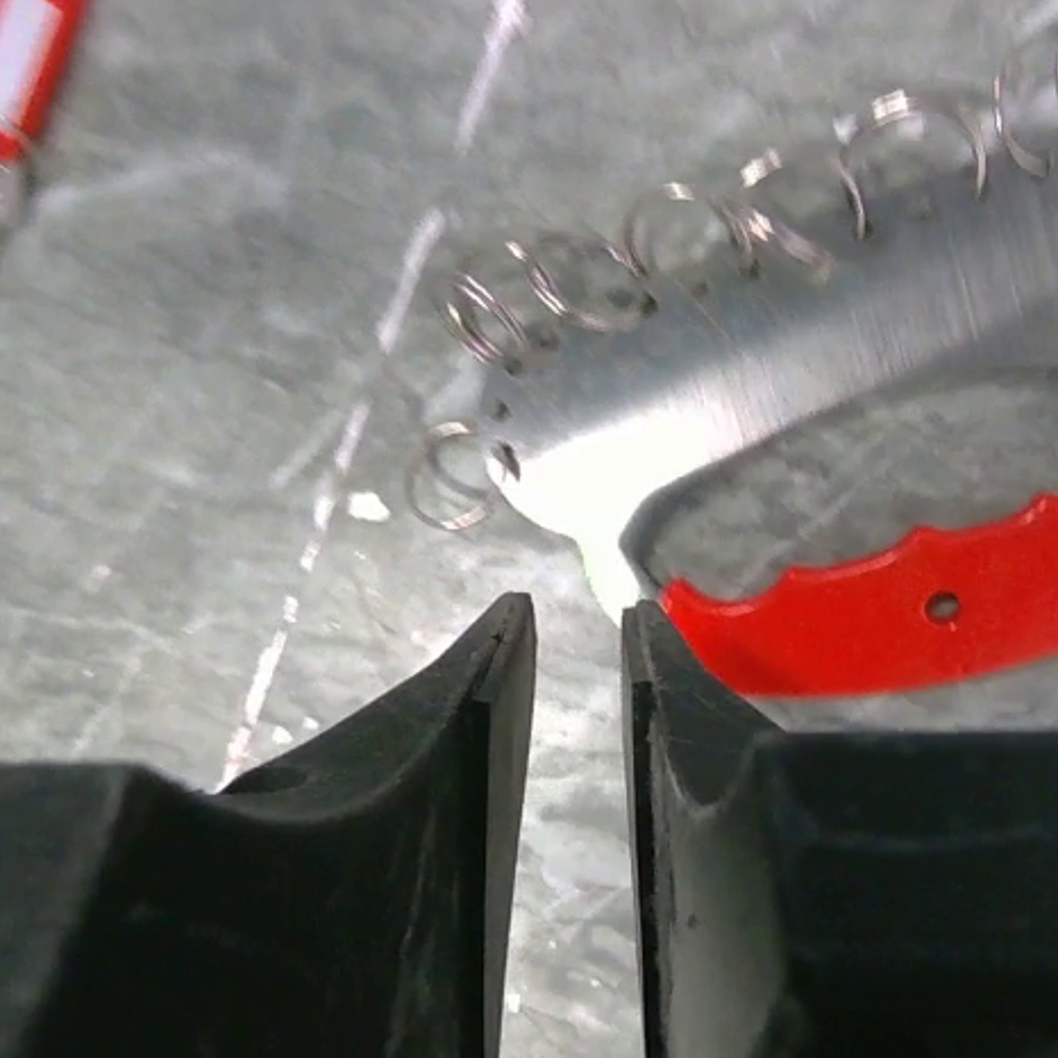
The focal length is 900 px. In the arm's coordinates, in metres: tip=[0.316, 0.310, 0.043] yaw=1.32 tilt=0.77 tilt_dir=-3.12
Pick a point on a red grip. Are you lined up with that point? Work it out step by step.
Red grip: pixel (1004, 582)
Where the gripper would land if lowered vertically: (637, 567)
Gap right in the picture ≈ 0.069 m
Gap up in the picture ≈ 0.002 m
Picture right, in the arm's axes = (cos(yaw), sin(yaw)) = (cos(1.32), sin(1.32)) = (0.248, 0.969)
Picture up, in the arm's axes = (-sin(yaw), cos(yaw)) = (-0.969, 0.248)
Move = gap right × picture right + gap up × picture up = 0.069 × (0.248, 0.969) + 0.002 × (-0.969, 0.248) = (0.015, 0.067) m
Target = tip + move = (0.316, 0.310) + (0.015, 0.067) = (0.331, 0.377) m
Distance to move = √(0.015² + 0.067²) = 0.069 m
Lined up (within 0.02 m)? 0.069 ≥ 0.02, so no
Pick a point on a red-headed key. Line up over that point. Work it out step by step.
Red-headed key: pixel (12, 60)
Where the gripper would land if lowered vertically: (637, 567)
Gap right in the picture ≈ -0.138 m
Gap up in the picture ≈ 0.106 m
Picture right, in the arm's axes = (cos(yaw), sin(yaw)) = (cos(1.32), sin(1.32)) = (0.248, 0.969)
Picture up, in the arm's axes = (-sin(yaw), cos(yaw)) = (-0.969, 0.248)
Move = gap right × picture right + gap up × picture up = -0.138 × (0.248, 0.969) + 0.106 × (-0.969, 0.248) = (-0.137, -0.107) m
Target = tip + move = (0.316, 0.310) + (-0.137, -0.107) = (0.179, 0.203) m
Distance to move = √((-0.137)² + (-0.107)²) = 0.174 m
Lined up already (within 0.02 m)? 0.174 ≥ 0.02, so no
